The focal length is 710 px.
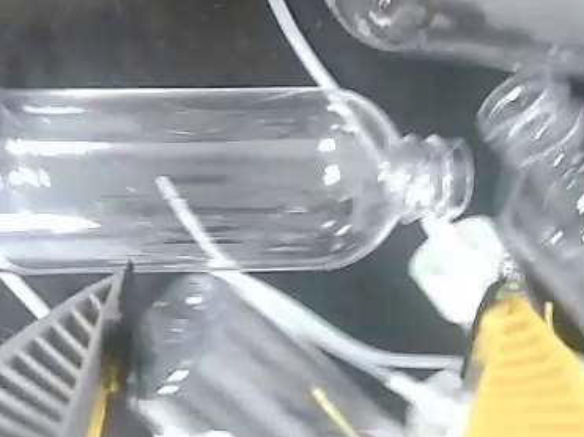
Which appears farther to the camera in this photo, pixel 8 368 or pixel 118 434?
pixel 118 434

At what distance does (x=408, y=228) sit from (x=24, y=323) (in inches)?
4.40

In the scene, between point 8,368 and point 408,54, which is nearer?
point 8,368

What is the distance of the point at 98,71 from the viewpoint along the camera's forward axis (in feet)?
0.57

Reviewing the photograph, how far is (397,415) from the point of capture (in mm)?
224

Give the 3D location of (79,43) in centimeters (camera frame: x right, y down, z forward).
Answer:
(-5.2, -4.3, 17.0)

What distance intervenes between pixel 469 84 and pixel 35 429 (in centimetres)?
13.5

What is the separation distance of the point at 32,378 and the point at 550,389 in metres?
0.07

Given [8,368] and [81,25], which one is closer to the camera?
[8,368]

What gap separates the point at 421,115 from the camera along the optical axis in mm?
186

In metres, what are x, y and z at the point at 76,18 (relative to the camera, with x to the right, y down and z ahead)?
(-0.052, -0.049, 0.167)

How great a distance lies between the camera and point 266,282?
7.88 inches

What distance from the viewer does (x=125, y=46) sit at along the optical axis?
0.562 feet

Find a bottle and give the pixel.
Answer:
(181, 178)

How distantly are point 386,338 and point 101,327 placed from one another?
119 millimetres

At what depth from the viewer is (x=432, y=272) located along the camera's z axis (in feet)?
0.67

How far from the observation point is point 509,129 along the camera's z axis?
17.7 cm

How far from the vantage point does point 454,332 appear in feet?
0.71
